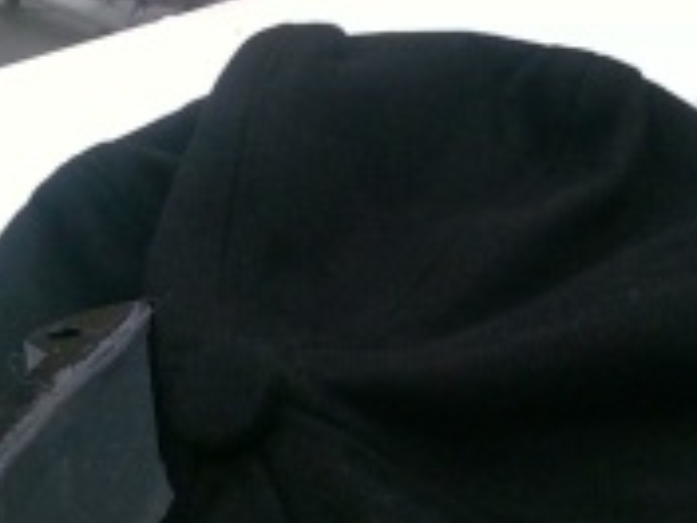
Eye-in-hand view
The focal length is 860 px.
[request] Please verify whether the lens is less than 79 cm from point (33,128). Format: JSON
[reply] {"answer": true}
[request] point (386,69) or point (25,53) nearer to camera
Format: JSON
[reply] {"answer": "point (386,69)"}
[request] Is point (663,318) out past 20 cm from the camera? Format: JSON
[reply] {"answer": false}
[request] For this image, is point (386,57) less than 50 cm away from the camera? Format: JSON
[reply] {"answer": true}
[request] How far away from the viewer does point (429,9) sit (cm)? Format: JSON
[reply] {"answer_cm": 46.3}
[request] Would you say point (128,243) lies more than 50 cm from where the camera is? Format: JSON
[reply] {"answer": false}
